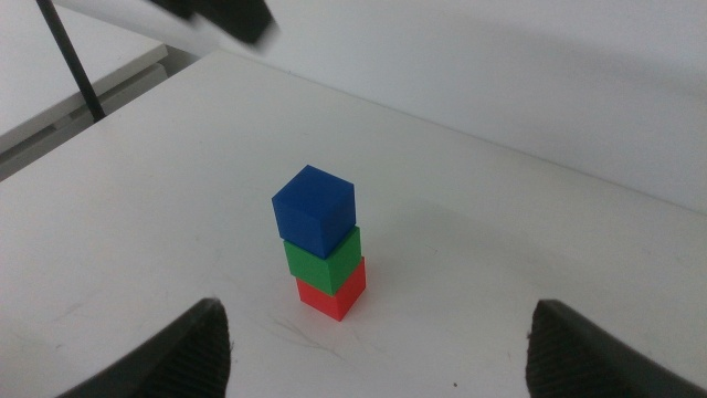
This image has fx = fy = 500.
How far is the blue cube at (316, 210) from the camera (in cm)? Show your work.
True size ~ 7.1 cm
Opposite edges: (278, 191), (350, 228)
Size in pixels = sqrt((350 - 278)**2 + (228 - 191)**2) = 81 px
Depth = focal length * true size / size in pixels = 500 * 7.1 / 81 = 43.8 cm
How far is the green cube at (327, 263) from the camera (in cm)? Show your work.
True size ~ 6.8 cm
Opposite edges: (290, 271), (361, 257)
Size in pixels = sqrt((361 - 290)**2 + (271 - 257)**2) = 72 px
Depth = focal length * true size / size in pixels = 500 * 6.8 / 72 = 47.2 cm
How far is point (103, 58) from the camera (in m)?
0.878
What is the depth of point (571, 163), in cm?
63.6
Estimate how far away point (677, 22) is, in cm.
47.5
